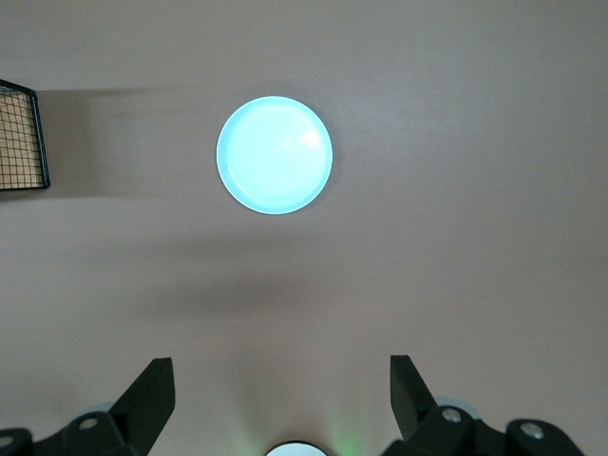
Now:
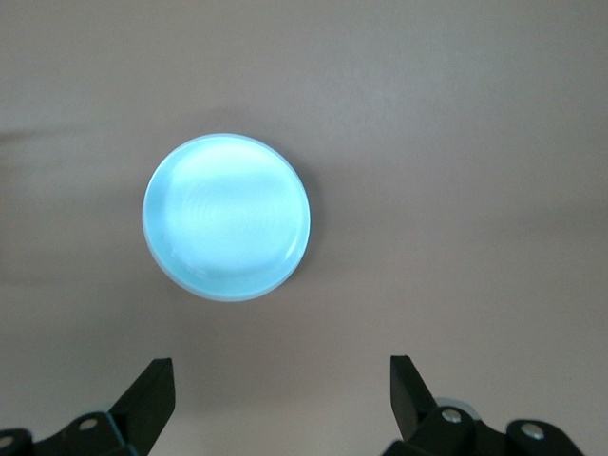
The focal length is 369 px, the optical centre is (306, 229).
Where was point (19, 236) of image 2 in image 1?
[125, 160]
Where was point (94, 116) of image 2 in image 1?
[190, 79]
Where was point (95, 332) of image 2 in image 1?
[169, 236]
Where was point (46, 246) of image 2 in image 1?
[143, 169]
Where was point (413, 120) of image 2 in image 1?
[405, 95]
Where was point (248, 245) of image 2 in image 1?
[287, 176]
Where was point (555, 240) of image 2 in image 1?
[501, 185]
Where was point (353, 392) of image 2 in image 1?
[355, 294]
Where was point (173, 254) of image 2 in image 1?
[233, 179]
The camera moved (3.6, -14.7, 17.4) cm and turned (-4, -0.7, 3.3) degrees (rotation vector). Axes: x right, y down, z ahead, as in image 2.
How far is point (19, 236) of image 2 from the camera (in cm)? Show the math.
In image 1: (125, 160)
Lens distortion: small
With the camera's turn undone = (125, 160) rotated by (4, 0.7, -3.3) degrees = (124, 144)
Shift in x = 124 - 19 = 105 px
Pixels from centre = 124 - 306 = -182 px
Depth = (focal length · move right - pixels from centre · move ahead) / shift = (369 · 3.6 - (-182) · 17.4) / 105 = (1328.4 - (-3166.8)) / 105 = 4495.2 / 105 = 42.8 cm
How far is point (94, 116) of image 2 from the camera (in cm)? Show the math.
In image 1: (190, 79)
Lens distortion: small
With the camera's turn undone = (190, 79) rotated by (4, 0.7, -3.3) degrees = (182, 56)
Shift in x = 182 - 94 = 88 px
Pixels from centre = 182 - 306 = -124 px
Depth = (focal length · move right - pixels from centre · move ahead) / shift = (369 · 3.6 - (-124) · 17.4) / 88 = (1328.4 - (-2157.6)) / 88 = 3486 / 88 = 39.6 cm
